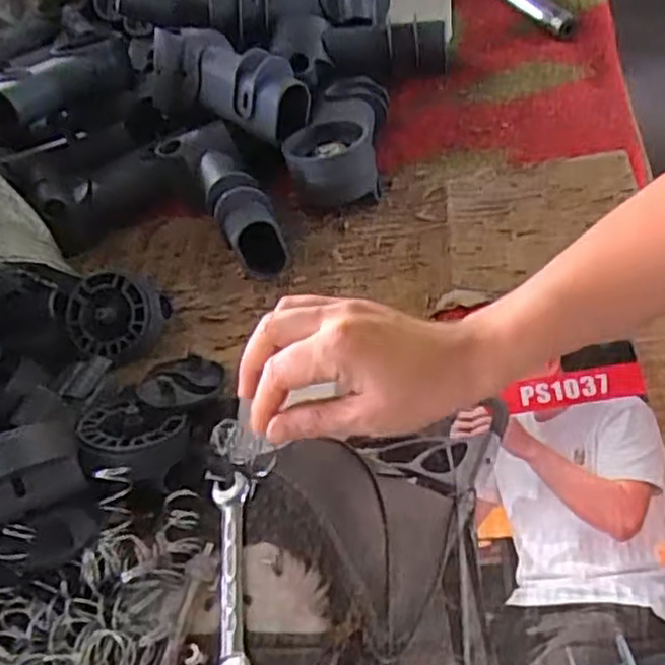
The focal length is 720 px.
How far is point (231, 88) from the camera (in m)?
0.553
